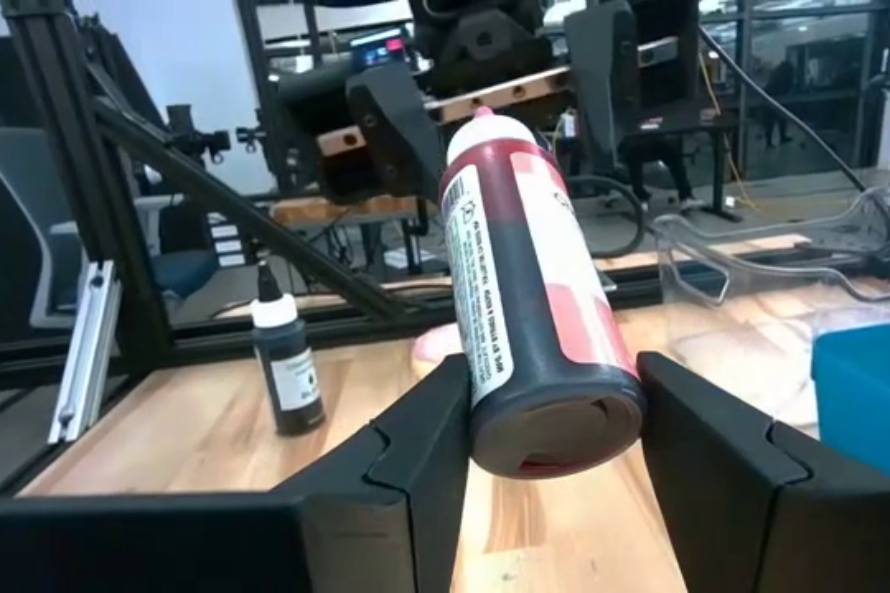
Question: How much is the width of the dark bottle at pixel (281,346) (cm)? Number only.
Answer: 3.2

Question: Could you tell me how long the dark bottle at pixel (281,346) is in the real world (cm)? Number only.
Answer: 11.8

